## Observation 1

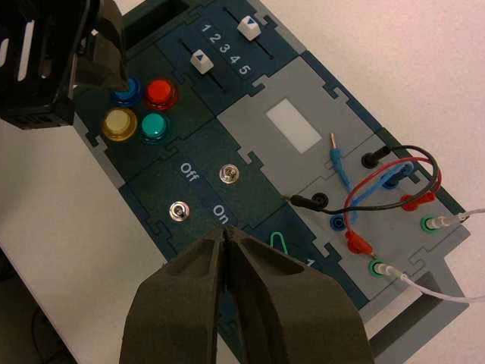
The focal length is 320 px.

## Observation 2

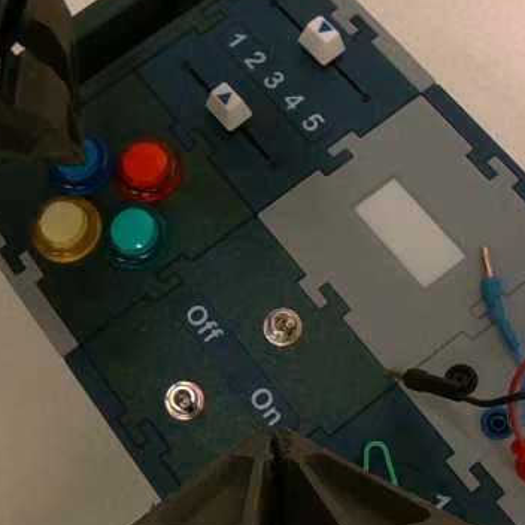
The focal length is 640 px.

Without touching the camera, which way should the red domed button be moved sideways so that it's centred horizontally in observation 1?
Right
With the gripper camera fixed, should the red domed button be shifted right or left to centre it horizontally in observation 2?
Right
